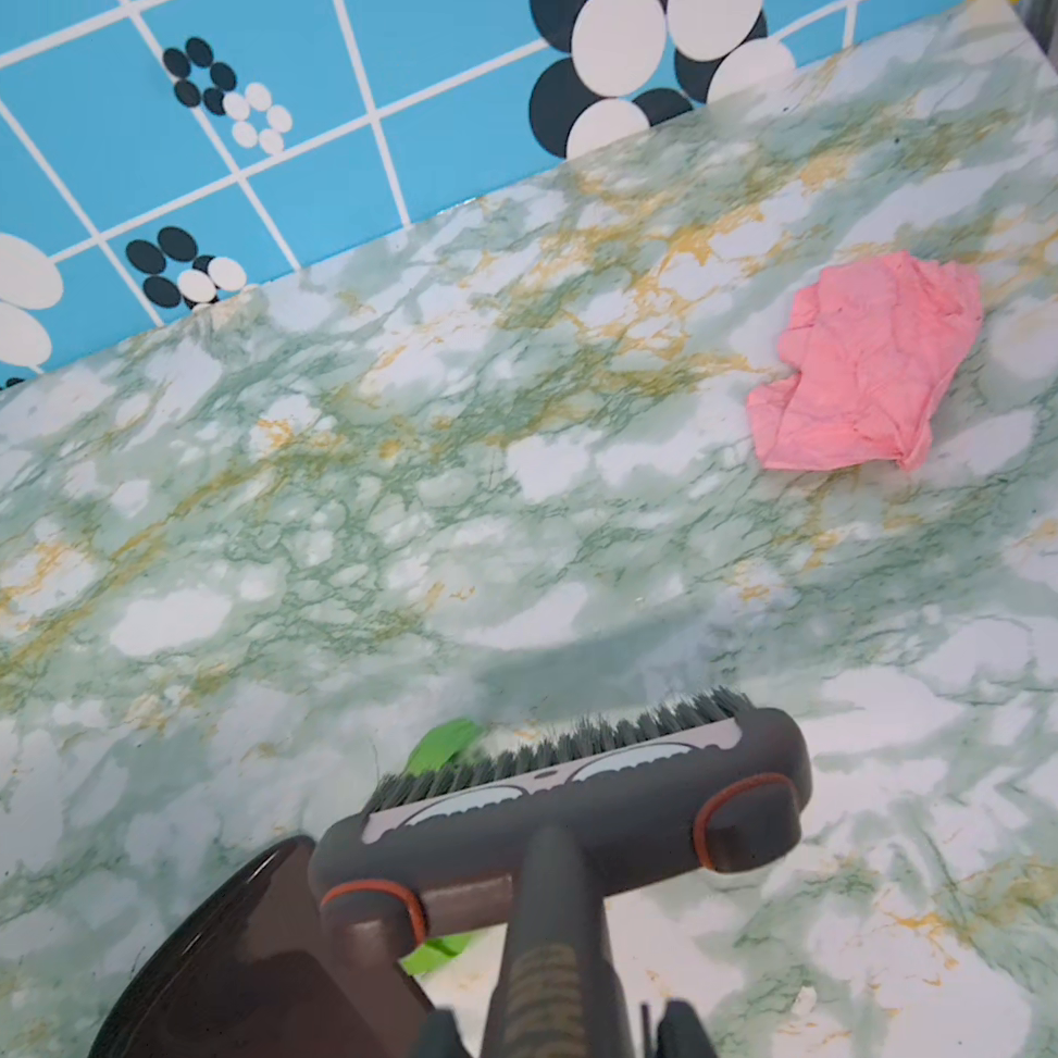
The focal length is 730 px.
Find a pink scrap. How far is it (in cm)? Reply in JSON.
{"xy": [883, 330], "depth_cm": 33.1}
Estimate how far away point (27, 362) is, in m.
0.560
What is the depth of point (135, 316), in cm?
53.9
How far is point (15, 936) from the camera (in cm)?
38.2
